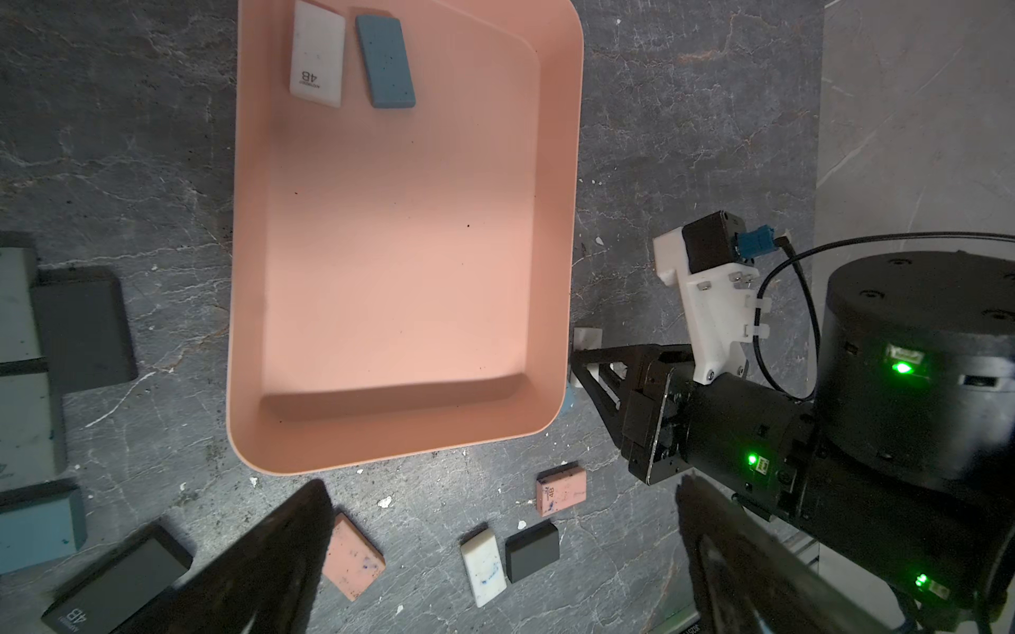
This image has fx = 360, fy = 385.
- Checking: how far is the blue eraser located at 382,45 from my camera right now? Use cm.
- Its depth is about 20.3 cm.
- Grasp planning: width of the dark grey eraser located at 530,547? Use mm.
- I'd estimate 30 mm.
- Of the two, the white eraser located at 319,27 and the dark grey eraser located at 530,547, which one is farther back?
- It's the dark grey eraser.
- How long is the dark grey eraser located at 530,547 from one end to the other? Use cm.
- Somewhere around 4.6 cm.
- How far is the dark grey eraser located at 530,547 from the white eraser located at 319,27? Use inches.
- I get 13.6 in.
